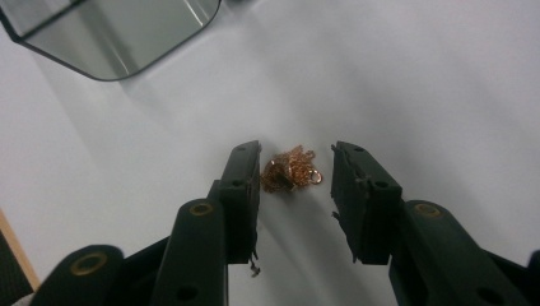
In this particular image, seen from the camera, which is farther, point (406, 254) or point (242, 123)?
point (242, 123)

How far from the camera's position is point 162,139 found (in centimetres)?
11.7

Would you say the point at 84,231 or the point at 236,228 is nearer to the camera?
the point at 236,228

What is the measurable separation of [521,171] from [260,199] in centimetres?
10.6

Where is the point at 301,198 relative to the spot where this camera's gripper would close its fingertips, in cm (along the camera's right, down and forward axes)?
(0.4, 1.0, 0.0)

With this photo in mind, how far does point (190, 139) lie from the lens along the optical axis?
11.7 cm

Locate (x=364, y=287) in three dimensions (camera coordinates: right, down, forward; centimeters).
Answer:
(3.8, 5.3, 10.9)

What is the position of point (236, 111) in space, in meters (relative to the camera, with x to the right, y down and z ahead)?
(-0.014, -0.018, 0.117)

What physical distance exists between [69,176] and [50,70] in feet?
0.160

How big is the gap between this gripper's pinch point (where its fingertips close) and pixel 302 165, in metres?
0.006

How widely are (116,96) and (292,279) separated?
107 mm

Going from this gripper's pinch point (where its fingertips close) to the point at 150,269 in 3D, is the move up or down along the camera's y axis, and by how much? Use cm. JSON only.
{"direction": "down", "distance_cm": 1.8}

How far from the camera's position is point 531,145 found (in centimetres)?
11.2

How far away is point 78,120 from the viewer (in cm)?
12.0

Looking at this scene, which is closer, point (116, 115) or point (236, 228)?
point (236, 228)

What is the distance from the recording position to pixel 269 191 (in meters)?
0.113

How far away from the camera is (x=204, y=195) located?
115 millimetres

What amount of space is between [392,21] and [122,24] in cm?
10.7

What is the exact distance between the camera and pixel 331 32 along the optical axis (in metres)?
0.119

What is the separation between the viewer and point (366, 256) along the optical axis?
0.074m

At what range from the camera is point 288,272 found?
111 mm

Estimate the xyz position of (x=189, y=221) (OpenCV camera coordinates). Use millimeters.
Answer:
(-18, 16, 63)

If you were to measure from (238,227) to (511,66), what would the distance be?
130 mm

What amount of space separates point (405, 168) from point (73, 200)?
5.54 inches

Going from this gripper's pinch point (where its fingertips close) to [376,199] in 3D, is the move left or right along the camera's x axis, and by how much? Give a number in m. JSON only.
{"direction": "right", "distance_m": 0.018}
